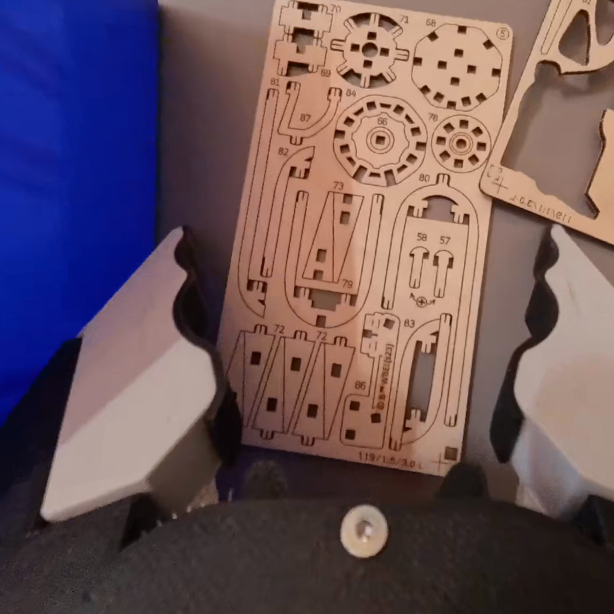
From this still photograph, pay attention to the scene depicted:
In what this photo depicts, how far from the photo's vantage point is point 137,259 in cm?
14.1

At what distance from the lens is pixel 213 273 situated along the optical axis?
0.497 feet

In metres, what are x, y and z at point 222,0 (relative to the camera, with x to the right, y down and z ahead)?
(-0.032, -0.119, 0.147)

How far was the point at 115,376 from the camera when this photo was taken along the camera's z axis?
0.085 meters

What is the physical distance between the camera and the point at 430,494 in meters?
0.141

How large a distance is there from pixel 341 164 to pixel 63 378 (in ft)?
0.338

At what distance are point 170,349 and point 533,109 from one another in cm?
14.0

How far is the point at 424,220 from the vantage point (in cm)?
13.4

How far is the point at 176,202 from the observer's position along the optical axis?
152mm

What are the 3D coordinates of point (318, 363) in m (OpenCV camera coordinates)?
(0.006, 0.019, 0.144)

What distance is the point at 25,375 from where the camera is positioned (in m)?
0.095

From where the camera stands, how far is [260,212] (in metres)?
0.146

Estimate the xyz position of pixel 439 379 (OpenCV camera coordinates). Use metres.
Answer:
(0.048, 0.025, 0.137)

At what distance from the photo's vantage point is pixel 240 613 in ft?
0.162

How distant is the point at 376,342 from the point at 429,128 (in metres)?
0.081
